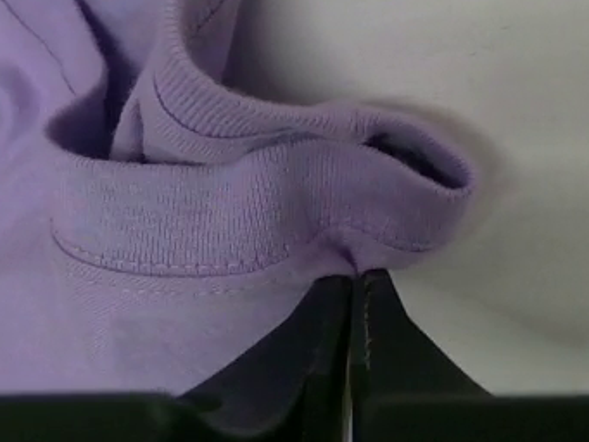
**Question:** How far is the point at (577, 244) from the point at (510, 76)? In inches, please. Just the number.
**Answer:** 1.4

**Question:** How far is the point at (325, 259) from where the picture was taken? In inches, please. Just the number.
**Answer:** 5.3

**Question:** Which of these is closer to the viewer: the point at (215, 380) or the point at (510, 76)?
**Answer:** point at (215, 380)

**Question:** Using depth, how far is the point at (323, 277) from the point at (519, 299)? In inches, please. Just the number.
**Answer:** 1.6

